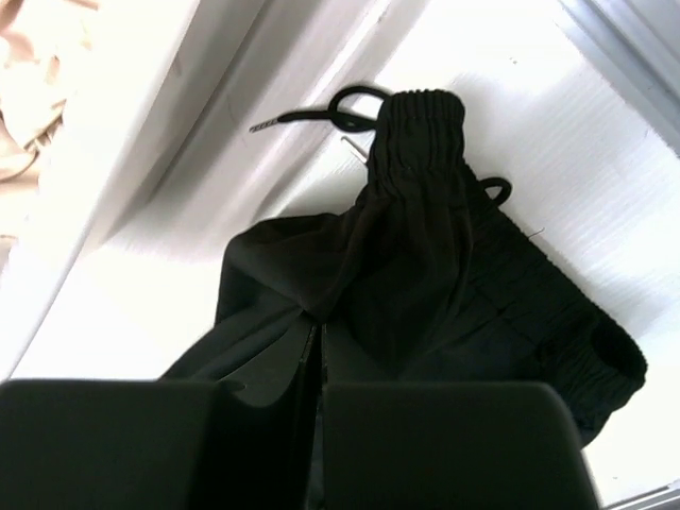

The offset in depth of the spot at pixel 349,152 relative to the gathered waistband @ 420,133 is 6.8cm.
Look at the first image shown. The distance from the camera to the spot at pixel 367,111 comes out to 22.9cm.
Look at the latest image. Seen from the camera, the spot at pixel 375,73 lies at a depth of 21.9cm.
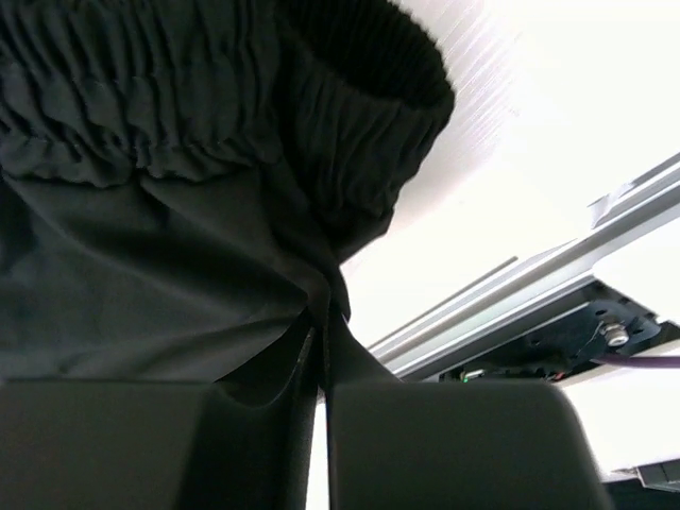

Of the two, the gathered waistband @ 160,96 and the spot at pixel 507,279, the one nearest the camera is the gathered waistband @ 160,96.
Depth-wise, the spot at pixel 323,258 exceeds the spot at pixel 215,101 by 2.9cm.
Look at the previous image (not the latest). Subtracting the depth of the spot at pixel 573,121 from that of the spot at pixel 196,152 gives 5.0cm.
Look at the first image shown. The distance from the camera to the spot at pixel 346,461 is 3.0cm.
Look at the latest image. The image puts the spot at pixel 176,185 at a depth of 13.3cm.
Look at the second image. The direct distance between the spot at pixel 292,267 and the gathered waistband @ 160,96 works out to 6.6cm.
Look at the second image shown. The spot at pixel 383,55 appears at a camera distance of 11.9cm.
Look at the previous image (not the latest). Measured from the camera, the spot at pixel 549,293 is 23.7cm away.
